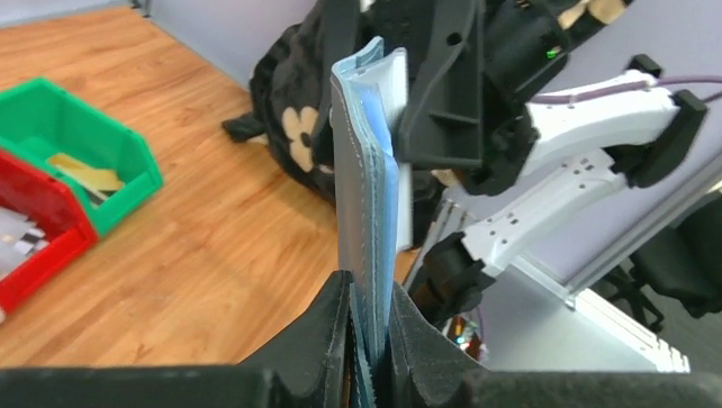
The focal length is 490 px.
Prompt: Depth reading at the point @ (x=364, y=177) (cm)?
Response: 10.6 cm.

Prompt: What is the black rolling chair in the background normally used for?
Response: It is normally used for sitting on.

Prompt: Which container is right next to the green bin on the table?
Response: A red bin is right next to the green bin.

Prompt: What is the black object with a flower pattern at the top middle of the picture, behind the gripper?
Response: It looks like a black fabric bag with pale flowers on it.

